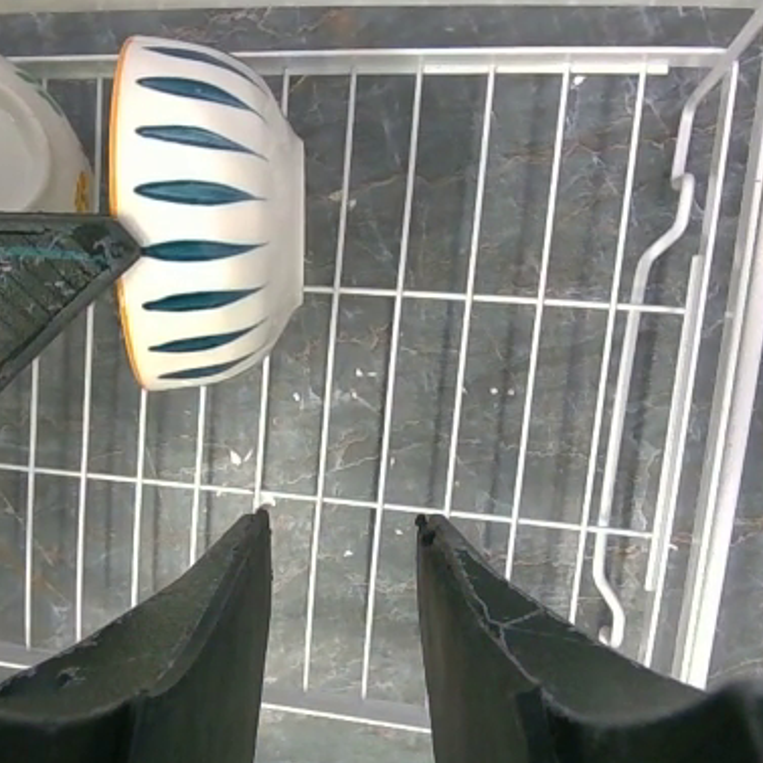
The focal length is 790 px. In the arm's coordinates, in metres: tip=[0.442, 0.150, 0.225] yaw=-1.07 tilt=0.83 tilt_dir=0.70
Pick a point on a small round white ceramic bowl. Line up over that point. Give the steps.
Small round white ceramic bowl: pixel (205, 154)
Going straight down, the gripper lands at: (443, 454)
Gap right in the picture ≈ -0.052 m
Gap up in the picture ≈ 0.092 m
Picture right, in the arm's axes = (cos(yaw), sin(yaw)) = (cos(-1.07), sin(-1.07)) = (0.480, -0.877)
Picture up, in the arm's axes = (-sin(yaw), cos(yaw)) = (0.877, 0.480)
Move = gap right × picture right + gap up × picture up = -0.052 × (0.480, -0.877) + 0.092 × (0.877, 0.480) = (0.056, 0.090) m
Target = tip + move = (0.442, 0.150) + (0.056, 0.090) = (0.498, 0.240) m
Length of the move = √(0.056² + 0.090²) = 0.106 m
Already lined up (within 0.02 m)? 0.106 ≥ 0.02, so no
